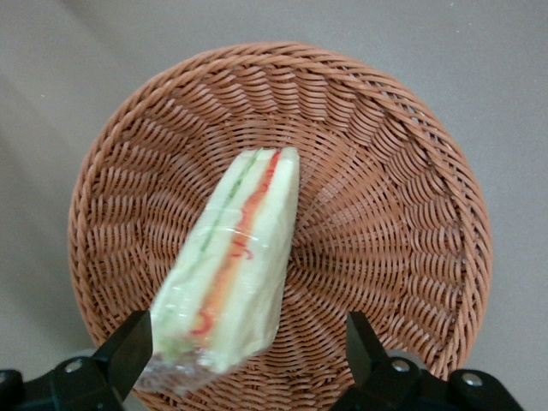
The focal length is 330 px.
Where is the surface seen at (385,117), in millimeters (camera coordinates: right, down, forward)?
(69, -58, 208)

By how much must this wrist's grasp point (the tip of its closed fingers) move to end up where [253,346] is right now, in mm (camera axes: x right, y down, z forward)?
(1, 16, 2)

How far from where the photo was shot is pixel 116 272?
0.269 meters

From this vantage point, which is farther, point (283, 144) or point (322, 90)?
point (283, 144)

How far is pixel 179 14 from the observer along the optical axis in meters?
0.262

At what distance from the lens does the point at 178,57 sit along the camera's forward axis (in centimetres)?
26.7

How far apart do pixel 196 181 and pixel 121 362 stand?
6.60 inches

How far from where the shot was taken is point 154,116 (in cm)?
23.2

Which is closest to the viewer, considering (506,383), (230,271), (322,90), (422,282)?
(230,271)

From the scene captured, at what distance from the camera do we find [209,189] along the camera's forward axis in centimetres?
26.3

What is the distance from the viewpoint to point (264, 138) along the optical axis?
25.2 cm

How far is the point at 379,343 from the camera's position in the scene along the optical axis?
0.391 ft

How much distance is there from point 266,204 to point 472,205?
12.3 centimetres

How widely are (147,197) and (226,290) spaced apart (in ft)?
0.463

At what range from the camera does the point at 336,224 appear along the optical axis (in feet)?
0.829

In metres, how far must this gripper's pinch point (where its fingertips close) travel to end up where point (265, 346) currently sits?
0.021

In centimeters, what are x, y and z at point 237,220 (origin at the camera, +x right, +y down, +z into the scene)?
(-2.3, 0.6, 19.8)

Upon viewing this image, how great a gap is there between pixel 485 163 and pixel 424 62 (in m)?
0.087

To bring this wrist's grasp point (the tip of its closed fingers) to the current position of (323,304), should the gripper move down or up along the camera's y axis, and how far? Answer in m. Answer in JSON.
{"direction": "down", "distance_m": 0.023}

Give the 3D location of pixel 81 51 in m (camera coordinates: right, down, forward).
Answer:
(-0.165, -0.134, 0.279)

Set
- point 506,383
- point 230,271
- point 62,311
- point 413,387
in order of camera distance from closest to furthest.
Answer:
point 413,387 < point 230,271 < point 506,383 < point 62,311

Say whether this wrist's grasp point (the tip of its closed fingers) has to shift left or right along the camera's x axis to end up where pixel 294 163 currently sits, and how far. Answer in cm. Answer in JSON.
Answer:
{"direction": "right", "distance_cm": 2.4}

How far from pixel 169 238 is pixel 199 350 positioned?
0.451 ft

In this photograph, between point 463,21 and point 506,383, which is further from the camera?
point 506,383

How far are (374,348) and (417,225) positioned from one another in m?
0.145

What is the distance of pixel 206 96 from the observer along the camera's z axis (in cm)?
23.2
